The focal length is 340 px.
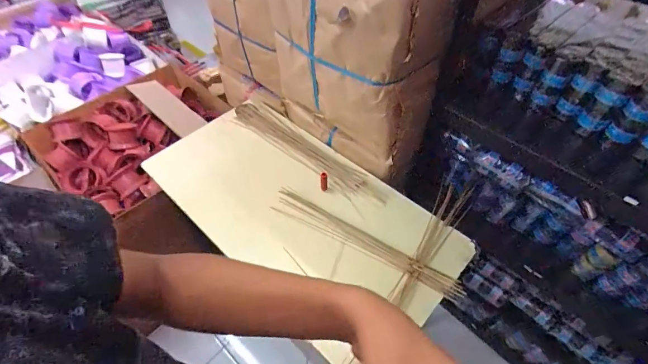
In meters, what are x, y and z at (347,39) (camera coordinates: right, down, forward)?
(0.045, -0.268, 0.633)

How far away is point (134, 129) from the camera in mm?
1271

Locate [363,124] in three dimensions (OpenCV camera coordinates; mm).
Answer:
(92, -135, 782)

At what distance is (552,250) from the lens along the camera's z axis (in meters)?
0.883

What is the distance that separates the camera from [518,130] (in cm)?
79.1

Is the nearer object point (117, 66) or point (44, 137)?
point (44, 137)

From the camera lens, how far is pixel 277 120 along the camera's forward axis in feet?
3.402

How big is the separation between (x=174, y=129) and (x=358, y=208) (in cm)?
87.6

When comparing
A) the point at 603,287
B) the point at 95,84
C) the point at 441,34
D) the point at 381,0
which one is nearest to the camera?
the point at 381,0

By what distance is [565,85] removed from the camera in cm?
68.9

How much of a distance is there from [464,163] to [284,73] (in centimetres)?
54.5

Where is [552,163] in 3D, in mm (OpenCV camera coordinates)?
(517, -42, 762)

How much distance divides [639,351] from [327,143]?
0.973 meters

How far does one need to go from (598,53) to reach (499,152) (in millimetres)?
265

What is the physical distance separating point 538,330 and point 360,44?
3.592 ft

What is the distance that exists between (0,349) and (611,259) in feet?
3.367

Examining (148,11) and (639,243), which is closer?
(639,243)

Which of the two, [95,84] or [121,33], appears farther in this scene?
[121,33]

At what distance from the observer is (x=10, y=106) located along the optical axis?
149.6 centimetres

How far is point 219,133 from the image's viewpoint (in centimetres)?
103.3

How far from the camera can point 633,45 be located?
2.248 ft

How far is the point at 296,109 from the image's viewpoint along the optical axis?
980 millimetres

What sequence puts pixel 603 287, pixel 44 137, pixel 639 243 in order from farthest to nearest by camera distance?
pixel 44 137 → pixel 603 287 → pixel 639 243
